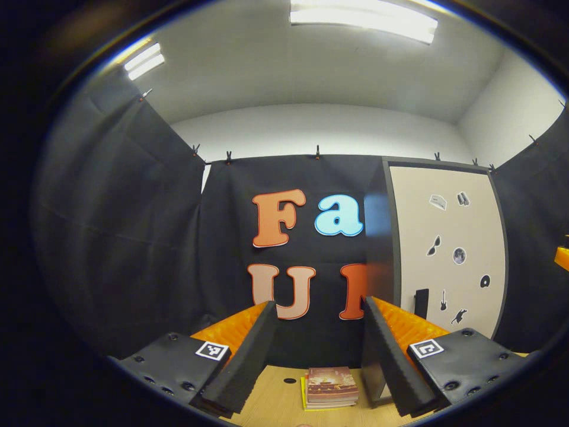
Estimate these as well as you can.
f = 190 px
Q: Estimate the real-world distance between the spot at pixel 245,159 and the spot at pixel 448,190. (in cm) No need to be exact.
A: They're about 101cm apart.
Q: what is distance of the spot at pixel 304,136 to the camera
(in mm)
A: Roughly 1715mm.
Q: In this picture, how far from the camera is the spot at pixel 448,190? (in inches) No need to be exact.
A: 13in, roughly.
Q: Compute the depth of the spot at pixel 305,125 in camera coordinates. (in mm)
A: 1745mm, roughly.
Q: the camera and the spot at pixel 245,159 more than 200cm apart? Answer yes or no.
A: No
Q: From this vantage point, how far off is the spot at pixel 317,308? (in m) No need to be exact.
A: Its depth is about 0.69m.
